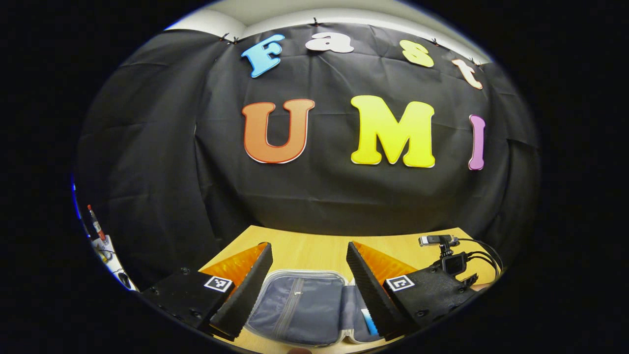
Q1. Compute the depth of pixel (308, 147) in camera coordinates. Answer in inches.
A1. 21.4 inches

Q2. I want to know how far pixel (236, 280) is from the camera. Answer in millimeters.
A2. 67 millimeters

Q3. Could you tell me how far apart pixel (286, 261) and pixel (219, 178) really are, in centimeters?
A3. 48.5 centimeters

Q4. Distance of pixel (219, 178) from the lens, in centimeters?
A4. 61.1 centimeters

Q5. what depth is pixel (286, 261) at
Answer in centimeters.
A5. 43.6 centimeters

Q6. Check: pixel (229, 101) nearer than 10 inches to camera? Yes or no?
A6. no

